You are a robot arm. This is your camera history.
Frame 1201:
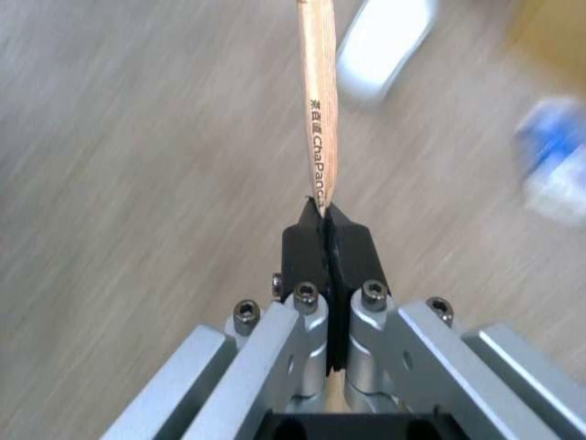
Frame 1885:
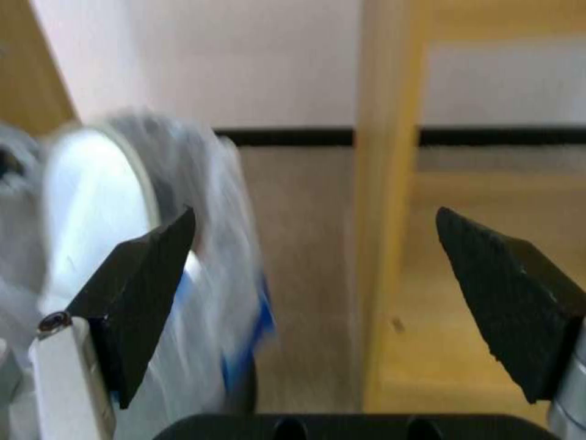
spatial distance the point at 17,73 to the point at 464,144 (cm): 107
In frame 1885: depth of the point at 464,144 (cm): 85
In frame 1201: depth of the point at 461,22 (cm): 54
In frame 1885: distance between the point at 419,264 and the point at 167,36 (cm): 79
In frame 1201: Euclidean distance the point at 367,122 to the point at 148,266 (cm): 27
